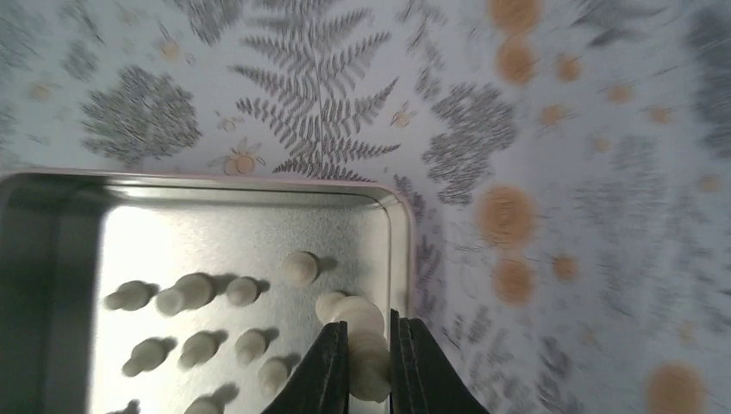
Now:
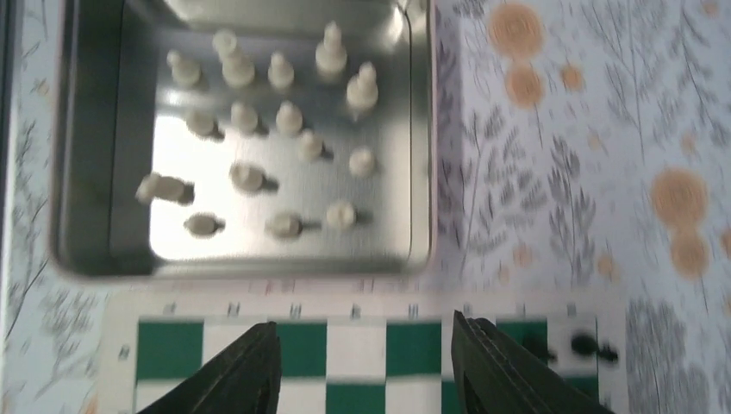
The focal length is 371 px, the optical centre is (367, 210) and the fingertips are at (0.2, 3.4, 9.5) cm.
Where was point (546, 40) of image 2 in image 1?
[538, 228]
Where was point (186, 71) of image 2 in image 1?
[130, 303]
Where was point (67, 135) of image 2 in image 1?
out of view
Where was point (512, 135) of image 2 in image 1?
[499, 338]
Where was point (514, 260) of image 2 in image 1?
out of view
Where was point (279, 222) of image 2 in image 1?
out of view
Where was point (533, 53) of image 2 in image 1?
[523, 243]
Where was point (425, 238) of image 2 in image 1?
out of view
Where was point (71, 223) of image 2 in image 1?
out of view
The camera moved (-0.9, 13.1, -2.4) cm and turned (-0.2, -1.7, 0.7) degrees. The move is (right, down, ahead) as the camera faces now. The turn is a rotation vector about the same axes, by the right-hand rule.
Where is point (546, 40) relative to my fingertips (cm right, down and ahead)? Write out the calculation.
In image 1: (538, 228)
Lens distortion: small
Corrected for the turn = (538, 228) rotated by (0.2, 1.7, -0.7) degrees = (552, 225)
Disparity in y = 225 − 40 = 185 px
Pixels from centre = 225 − 210 = 15 px
Depth = (focal length × move down − pixels from centre × move ahead) ÷ disparity = (371 × 13.1 − 15 × (-2.4)) ÷ 185 = (4860.1 − (-36)) ÷ 185 = 4896.1 ÷ 185 = 26.5 cm
Right of the camera ≈ 13.0 cm
Down from the camera ≈ -12.2 cm
Offset = (right, down, depth) − fingertips = (13.0, -12.2, 26.5) − (0.2, 3.4, 9.5) = (12.8, -15.6, 17.0) cm
Would the fingertips close on that exact spot? no
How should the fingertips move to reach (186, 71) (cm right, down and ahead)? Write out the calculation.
In image 1: (130, 303)
Lens distortion: small
Corrected for the turn = (130, 303) rotated by (0.2, 1.7, -0.7) degrees = (147, 303)
Disparity in y = 303 − 71 = 232 px
Pixels from centre = 303 − 210 = 93 px
Depth = (focal length × move down − pixels from centre × move ahead) ÷ disparity = (371 × 13.1 − 93 × (-2.4)) ÷ 232 = (4860.1 − (-223.2)) ÷ 232 = 5083.3 ÷ 232 = 21.9 cm
Right of the camera = (x − centre x) × depth ÷ focal length = (186 − 367) × 21.9 ÷ 371 = -10.7 cm
Down from the camera = (y − centre y) × depth ÷ focal length = (71 − 210) × 21.9 ÷ 371 = -8.2 cm
Offset = (right, down, depth) − fingertips = (-10.7, -8.2, 21.9) − (0.2, 3.4, 9.5) = (-10.9, -11.6, 12.4) cm
Would the fingertips close on that exact spot? no
